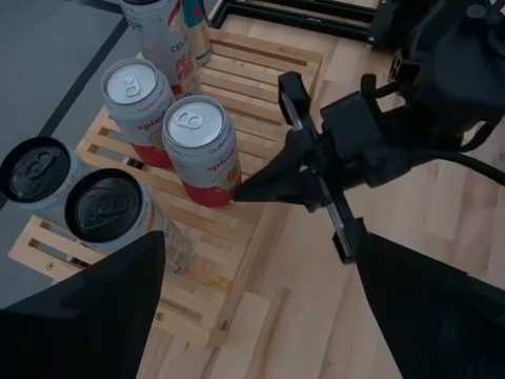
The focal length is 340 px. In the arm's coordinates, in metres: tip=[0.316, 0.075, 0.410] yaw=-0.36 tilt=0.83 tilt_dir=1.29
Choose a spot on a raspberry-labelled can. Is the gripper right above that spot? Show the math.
Raspberry-labelled can: at (136, 88)
Spot straight below the gripper: (272, 342)
Error right in the image: about -0.115 m
Error up in the image: about 0.194 m
Image right, in the arm's axes = (cos(yaw), sin(yaw)) = (cos(-0.36), sin(-0.36)) = (0.936, -0.352)
Image up, in the arm's axes = (-sin(yaw), cos(yaw)) = (0.352, 0.936)
Move = error right * image right + error up * image up = -0.115 * (0.936, -0.352) + 0.194 * (0.352, 0.936) = (-0.039, 0.222) m
New position = tip + move = (0.316, 0.075) + (-0.039, 0.222) = (0.277, 0.297) m
Distance to move = sqrt((-0.039)^2 + 0.222^2) = 0.225 m
Lined up (within 0.02 m)? 0.225 >= 0.02, so no
